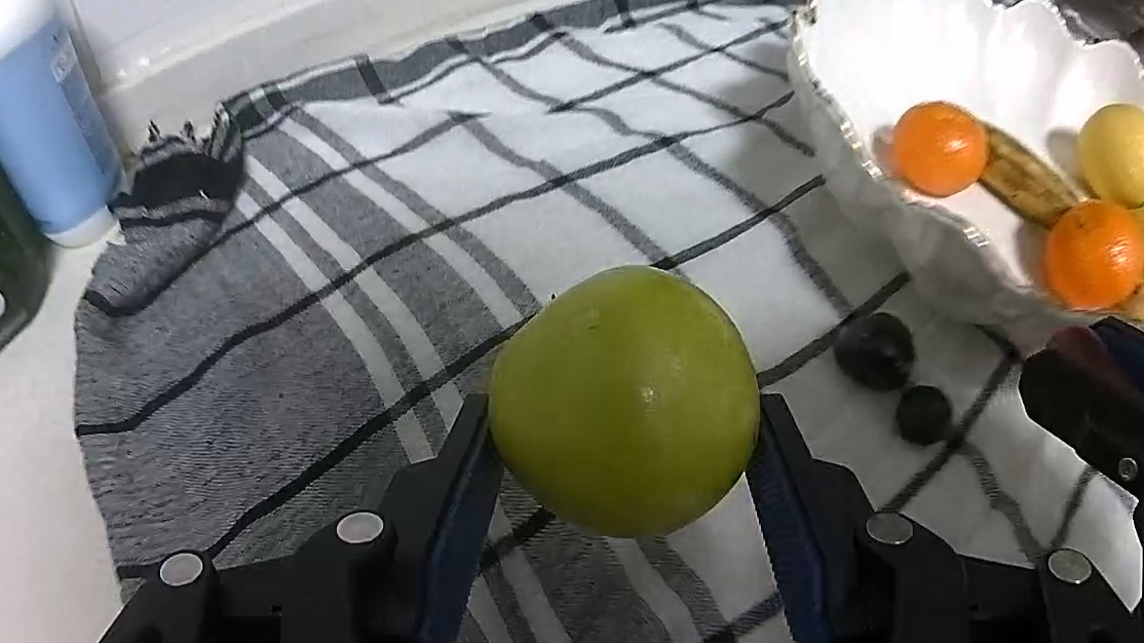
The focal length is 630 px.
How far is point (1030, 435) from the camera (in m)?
0.192
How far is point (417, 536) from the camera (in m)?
0.076
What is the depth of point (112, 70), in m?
0.248
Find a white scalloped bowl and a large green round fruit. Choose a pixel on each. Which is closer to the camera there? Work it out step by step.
White scalloped bowl: pixel (895, 43), depth ≈ 31.5 cm
Large green round fruit: pixel (621, 401), depth ≈ 9.1 cm
Compare the depths: 9.1 < 31.5
Closer: large green round fruit
